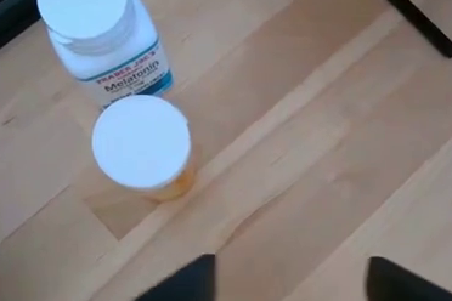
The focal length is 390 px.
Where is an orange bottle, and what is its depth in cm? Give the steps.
Location: (143, 148)
Edge pixels: (93, 152), (191, 145)
Size in the image = √((191 - 93)² + (152 - 145)²) = 98 px
True size ≈ 4.5 cm
Distance = focal length × true size / size in the image = 390 × 4.5 / 98 = 17.9 cm
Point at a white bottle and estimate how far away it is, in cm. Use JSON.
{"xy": [102, 37], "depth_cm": 17.3}
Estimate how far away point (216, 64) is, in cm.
25.6
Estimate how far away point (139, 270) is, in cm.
23.8
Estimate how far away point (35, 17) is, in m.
0.250
